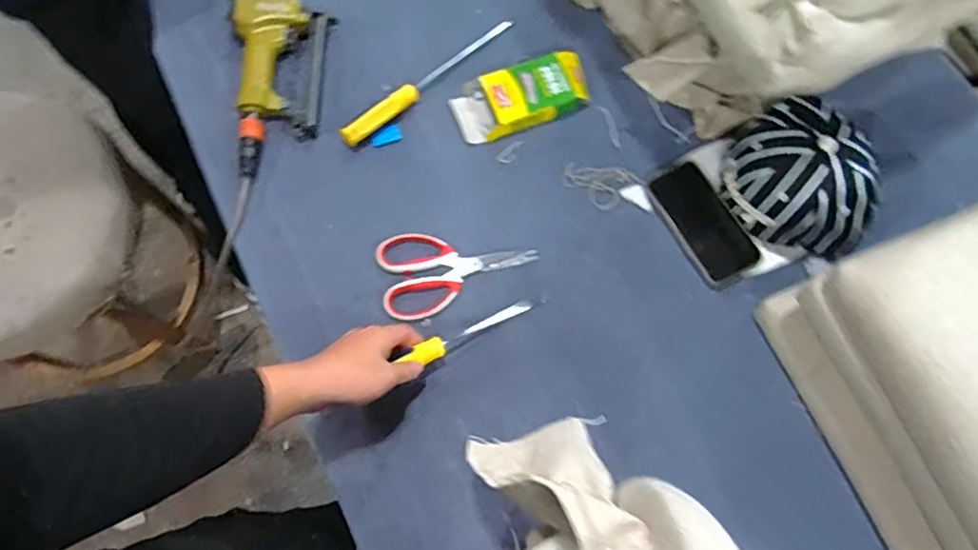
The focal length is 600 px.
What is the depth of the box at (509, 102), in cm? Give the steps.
Endpoints: (455, 120), (584, 73)
Real span ≈ 18.1 cm
Span in pixels = √((584 − 455)² + (120 − 73)²) = 137 px
Depth = focal length × real span / span in pixels = 600 × 18.1 / 137 = 79.3 cm
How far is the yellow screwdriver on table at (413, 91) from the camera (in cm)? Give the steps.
Endpoints: (343, 141), (510, 20)
Real span ≈ 27.4 cm
Span in pixels = √((510 − 343)² + (141 − 20)²) = 206 px
Depth = focal length × real span / span in pixels = 600 × 27.4 / 206 = 79.8 cm
